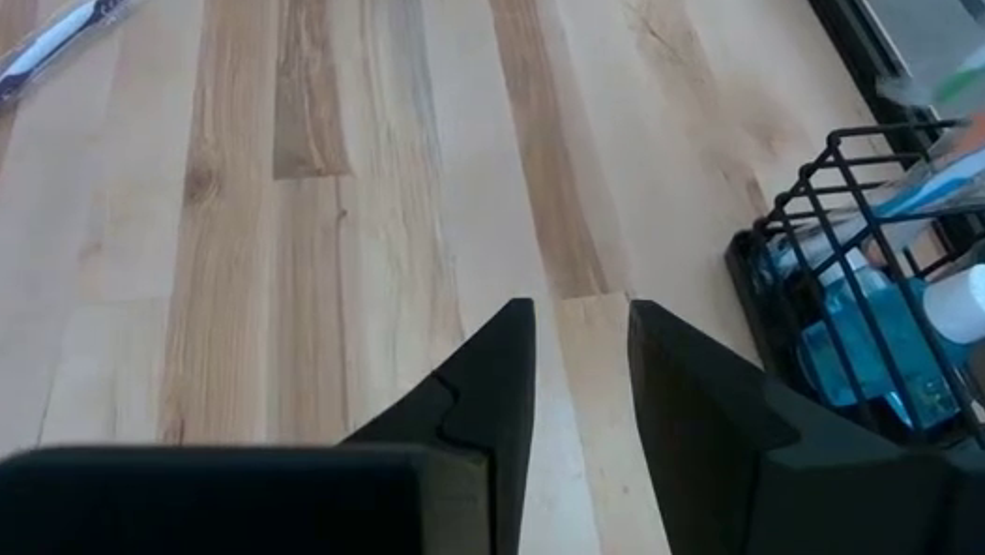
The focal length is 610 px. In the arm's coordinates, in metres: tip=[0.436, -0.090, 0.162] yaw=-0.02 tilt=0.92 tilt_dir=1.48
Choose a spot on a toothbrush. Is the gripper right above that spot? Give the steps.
Toothbrush: at (88, 14)
Where the gripper would land: (510, 479)
Gap right in the image ≈ -0.249 m
Gap up in the image ≈ 0.240 m
Image right, in the arm's axes = (cos(yaw), sin(yaw)) = (cos(-0.02), sin(-0.02)) = (1.000, -0.020)
Image up, in the arm's axes = (-sin(yaw), cos(yaw)) = (0.020, 1.000)
Move = gap right * image right + gap up * image up = -0.249 * (1.000, -0.020) + 0.240 * (0.020, 1.000) = (-0.244, 0.245) m
Target = tip + move = (0.436, -0.090) + (-0.244, 0.245) = (0.192, 0.155) m
Distance to move = sqrt((-0.244)^2 + 0.245^2) = 0.346 m
Lined up (within 0.02 m)? 0.346 >= 0.02, so no
